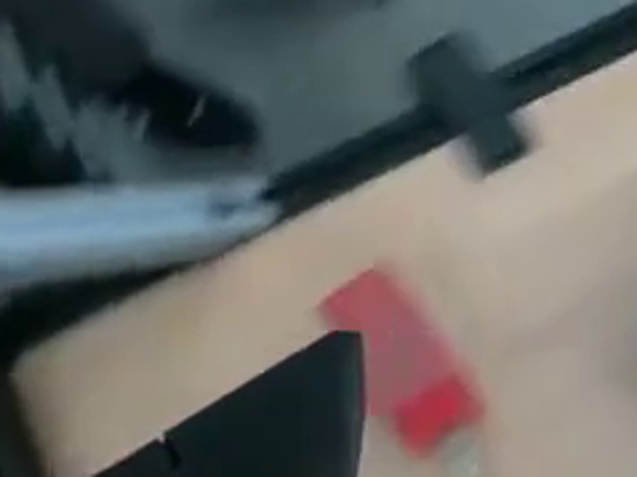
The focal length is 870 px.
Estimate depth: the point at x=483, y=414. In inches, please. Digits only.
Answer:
11.8
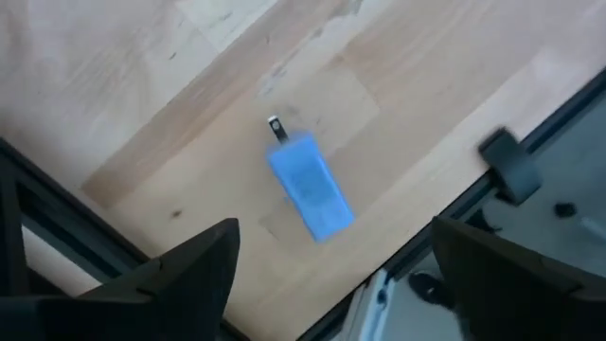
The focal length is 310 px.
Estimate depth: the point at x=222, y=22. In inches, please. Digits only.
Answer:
7.3
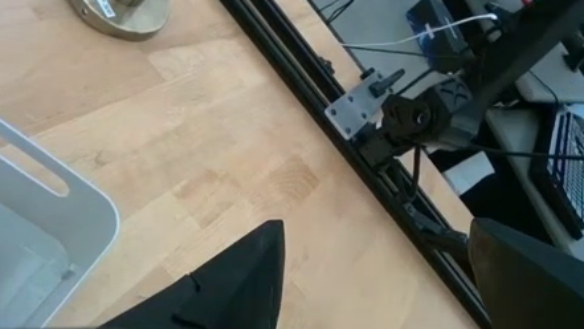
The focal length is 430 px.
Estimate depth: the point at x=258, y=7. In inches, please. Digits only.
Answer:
23.6
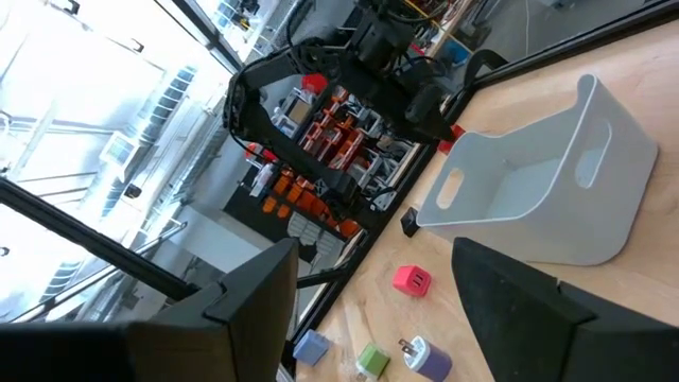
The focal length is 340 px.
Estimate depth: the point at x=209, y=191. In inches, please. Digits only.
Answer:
190.1
